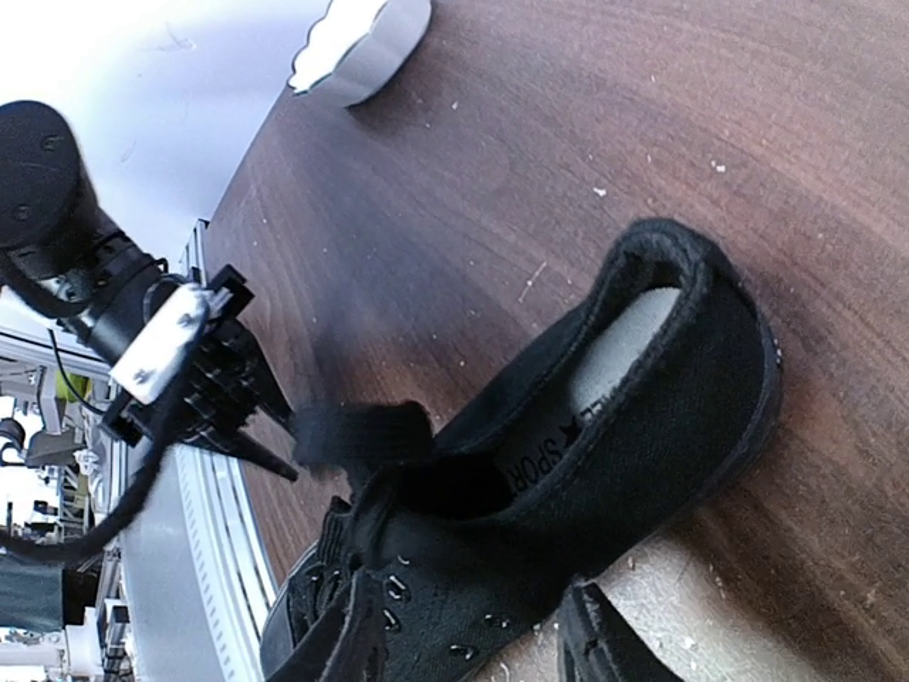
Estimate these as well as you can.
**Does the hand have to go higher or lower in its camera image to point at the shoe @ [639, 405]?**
up

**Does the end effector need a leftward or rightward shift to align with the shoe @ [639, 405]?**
right

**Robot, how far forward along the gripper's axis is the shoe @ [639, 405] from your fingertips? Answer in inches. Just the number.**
0.4

